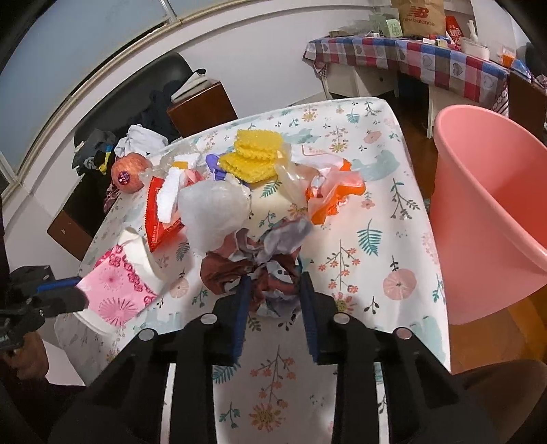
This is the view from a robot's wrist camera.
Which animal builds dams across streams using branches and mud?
The beaver
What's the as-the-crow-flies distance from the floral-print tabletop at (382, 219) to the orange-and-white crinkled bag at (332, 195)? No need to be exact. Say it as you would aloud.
five centimetres
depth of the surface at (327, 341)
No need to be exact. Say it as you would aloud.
seven centimetres
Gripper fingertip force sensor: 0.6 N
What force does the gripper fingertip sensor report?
0.6 N
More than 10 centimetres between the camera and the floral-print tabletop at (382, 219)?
yes
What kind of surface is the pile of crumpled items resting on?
It rests on a pale tabletop with a printed pattern of flowers and leaves.
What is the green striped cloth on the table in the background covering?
The cloth is checkered red, white and blue, not green striped.
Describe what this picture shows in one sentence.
Dark robot gripper fingers reach toward a pile of crumpled wrappers and bags on a table, with a large pink tub to the right.
